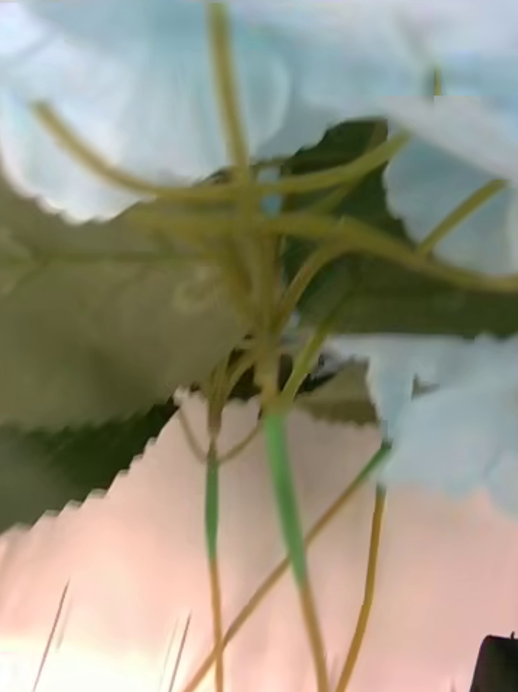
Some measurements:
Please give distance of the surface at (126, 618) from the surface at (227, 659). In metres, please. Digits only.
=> 0.044
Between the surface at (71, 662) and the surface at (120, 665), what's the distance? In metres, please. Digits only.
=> 0.020
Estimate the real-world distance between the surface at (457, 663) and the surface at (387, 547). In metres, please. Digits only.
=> 0.052
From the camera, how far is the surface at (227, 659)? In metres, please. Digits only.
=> 0.220
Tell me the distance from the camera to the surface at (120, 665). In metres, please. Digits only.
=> 0.217
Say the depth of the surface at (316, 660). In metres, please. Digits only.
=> 0.222
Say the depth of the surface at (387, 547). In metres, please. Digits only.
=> 0.237
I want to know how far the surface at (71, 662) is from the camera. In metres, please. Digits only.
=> 0.216
